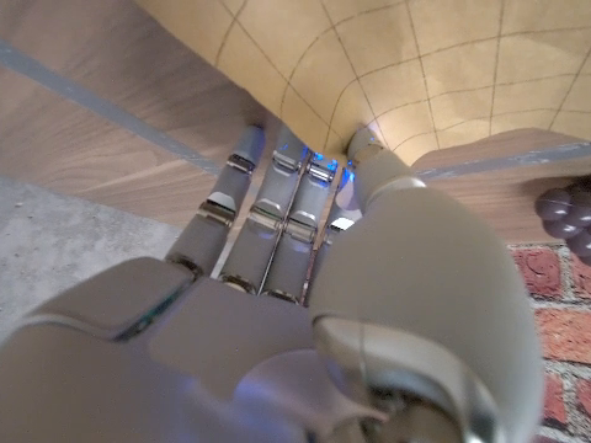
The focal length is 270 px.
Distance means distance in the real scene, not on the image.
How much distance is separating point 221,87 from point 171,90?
26mm

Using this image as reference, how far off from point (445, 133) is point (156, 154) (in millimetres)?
188

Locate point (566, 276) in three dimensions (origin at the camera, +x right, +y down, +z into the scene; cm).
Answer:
(33.5, 6.3, 32.6)

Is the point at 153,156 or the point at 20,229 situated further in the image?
the point at 20,229

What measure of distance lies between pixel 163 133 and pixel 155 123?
0.010 meters

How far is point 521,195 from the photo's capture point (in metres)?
0.211

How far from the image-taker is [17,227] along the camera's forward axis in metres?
0.290

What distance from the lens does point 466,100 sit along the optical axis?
0.379 ft

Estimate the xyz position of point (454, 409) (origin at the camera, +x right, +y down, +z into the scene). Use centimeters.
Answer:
(2.6, 2.8, 4.2)

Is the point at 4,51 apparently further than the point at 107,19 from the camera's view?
Yes

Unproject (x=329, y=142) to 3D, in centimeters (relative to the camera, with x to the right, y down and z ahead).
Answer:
(1.5, -3.2, 12.2)

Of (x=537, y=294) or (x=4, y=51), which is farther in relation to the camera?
(x=537, y=294)

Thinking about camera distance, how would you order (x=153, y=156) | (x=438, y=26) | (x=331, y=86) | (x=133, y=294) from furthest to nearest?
(x=153, y=156) > (x=331, y=86) > (x=438, y=26) > (x=133, y=294)

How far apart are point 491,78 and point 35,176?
36.4 centimetres

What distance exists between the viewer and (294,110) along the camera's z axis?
0.373 ft

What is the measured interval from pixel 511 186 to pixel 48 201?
44.5cm

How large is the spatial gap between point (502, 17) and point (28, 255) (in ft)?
1.363

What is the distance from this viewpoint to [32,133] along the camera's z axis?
0.191 metres

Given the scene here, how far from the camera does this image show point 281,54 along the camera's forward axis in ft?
0.330

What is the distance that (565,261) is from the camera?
0.330 m

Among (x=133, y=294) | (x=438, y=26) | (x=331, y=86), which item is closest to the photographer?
(x=133, y=294)

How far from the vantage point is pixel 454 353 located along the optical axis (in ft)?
0.139

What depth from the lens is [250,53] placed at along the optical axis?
0.331 feet
